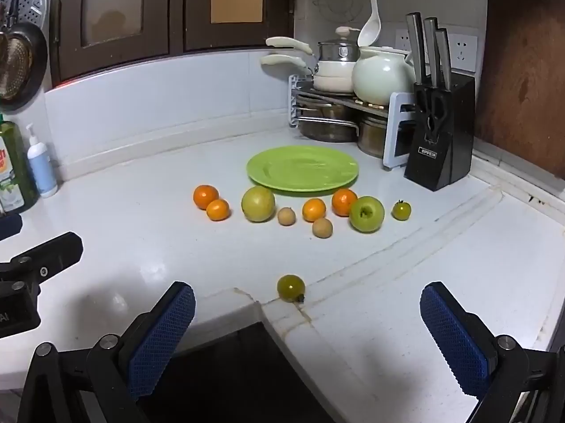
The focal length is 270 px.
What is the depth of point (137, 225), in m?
0.38
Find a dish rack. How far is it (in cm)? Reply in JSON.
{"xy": [401, 109], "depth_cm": 52.1}
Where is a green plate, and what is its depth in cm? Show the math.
Position in the image: (298, 167)
Endpoints: (246, 169), (358, 169)
Size in pixels = 358 - 246 = 112 px
Real size ≈ 21.9 cm
Depth = focal length * real size / size in pixels = 270 * 21.9 / 112 = 52.8 cm
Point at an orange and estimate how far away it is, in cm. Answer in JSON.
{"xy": [206, 193], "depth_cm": 41.4}
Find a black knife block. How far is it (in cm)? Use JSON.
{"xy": [443, 141], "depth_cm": 46.5}
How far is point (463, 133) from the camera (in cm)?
47.1
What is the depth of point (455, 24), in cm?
49.0
